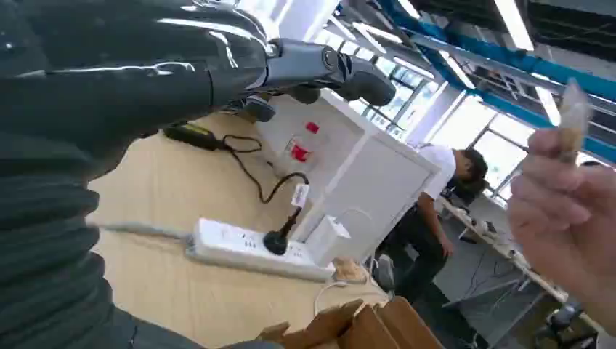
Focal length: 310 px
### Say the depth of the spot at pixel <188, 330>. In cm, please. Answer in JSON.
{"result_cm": 30.4}

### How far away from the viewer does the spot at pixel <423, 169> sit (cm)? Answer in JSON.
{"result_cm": 54.4}

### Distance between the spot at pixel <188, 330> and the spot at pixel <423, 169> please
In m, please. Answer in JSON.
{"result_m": 0.430}

